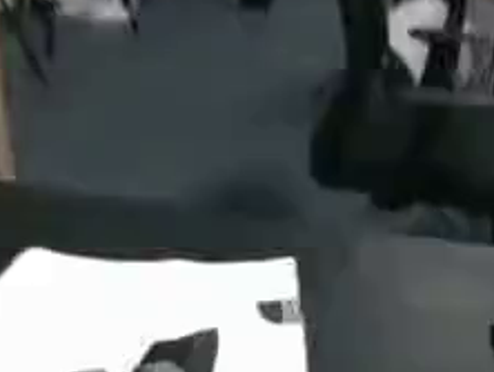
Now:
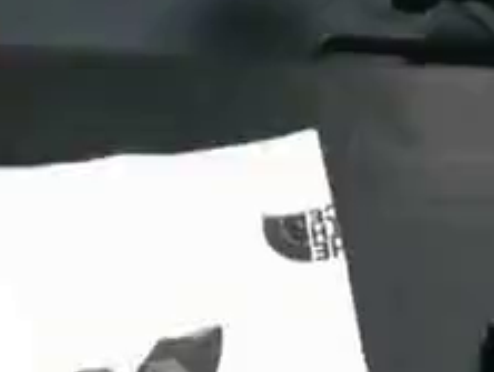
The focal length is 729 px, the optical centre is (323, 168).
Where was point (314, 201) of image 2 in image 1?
[286, 295]
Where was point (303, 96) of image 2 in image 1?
[296, 243]
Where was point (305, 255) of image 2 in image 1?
[280, 320]
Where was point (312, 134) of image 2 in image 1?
[291, 261]
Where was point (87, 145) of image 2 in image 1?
[153, 254]
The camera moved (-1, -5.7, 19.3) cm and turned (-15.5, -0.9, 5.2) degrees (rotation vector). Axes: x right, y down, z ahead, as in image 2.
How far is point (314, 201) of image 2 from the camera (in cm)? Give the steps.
In image 1: (286, 295)
Lens distortion: small
Without the rotation = (286, 295) rotated by (15.5, 0.9, -5.2) degrees = (300, 99)
Shift in y = 99 - 201 = -102 px
Pixels from centre = 99 - 168 = -69 px
Depth = (focal length * move down - pixels from centre * move ahead) / shift = (729 * (-5.7) - (-69) * 19.3) / (-102) = (-4155.3 - (-1331.7)) / (-102) = -2823.6 / (-102) = 27.7 cm
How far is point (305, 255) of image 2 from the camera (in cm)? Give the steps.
In image 1: (280, 320)
Lens distortion: small
Without the rotation = (280, 320) rotated by (15.5, 0.9, -5.2) degrees = (297, 123)
Shift in y = 123 - 255 = -132 px
Pixels from centre = 123 - 168 = -45 px
Depth = (focal length * move down - pixels from centre * move ahead) / shift = (729 * (-5.7) - (-45) * 19.3) / (-132) = (-4155.3 - (-868.5)) / (-132) = -3286.8 / (-132) = 24.9 cm
